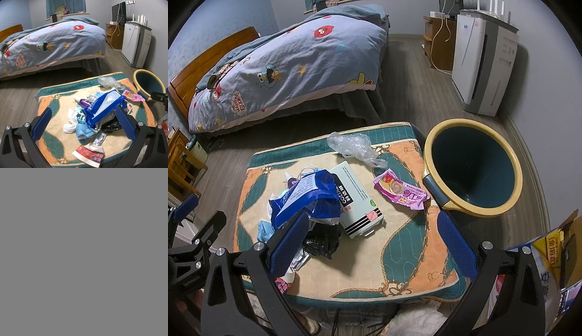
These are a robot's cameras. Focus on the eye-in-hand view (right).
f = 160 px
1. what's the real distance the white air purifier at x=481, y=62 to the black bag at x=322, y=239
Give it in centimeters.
90.5 cm
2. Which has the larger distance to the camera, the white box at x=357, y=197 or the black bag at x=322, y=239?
The white box
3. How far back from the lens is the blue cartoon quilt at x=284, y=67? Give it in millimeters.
464 mm
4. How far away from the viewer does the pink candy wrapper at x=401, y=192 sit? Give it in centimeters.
29.3 cm
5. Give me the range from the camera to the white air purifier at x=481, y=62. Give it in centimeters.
49.8 cm
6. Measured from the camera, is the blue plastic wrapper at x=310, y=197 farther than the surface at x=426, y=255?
No
